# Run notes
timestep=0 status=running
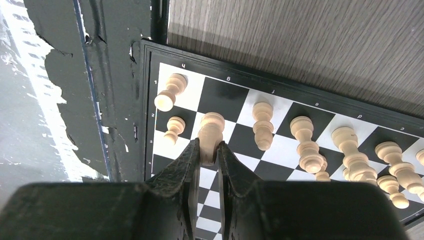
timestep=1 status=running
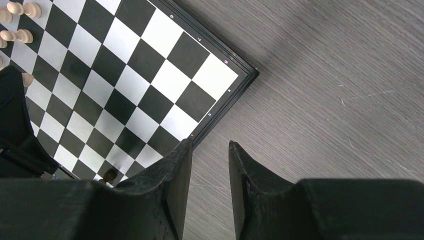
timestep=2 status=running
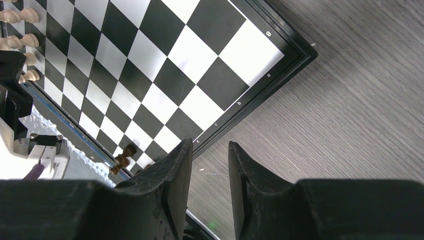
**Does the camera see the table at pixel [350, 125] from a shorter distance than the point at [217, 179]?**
Yes.

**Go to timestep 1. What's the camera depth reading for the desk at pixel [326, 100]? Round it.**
About 23 cm.

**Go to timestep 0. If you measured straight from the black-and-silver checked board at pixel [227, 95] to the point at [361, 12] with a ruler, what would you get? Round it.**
About 11 cm.

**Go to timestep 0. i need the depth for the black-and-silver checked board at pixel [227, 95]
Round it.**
About 17 cm.

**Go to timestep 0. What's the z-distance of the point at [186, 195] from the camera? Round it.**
About 7 cm.

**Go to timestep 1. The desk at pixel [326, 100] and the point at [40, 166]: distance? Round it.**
About 30 cm.

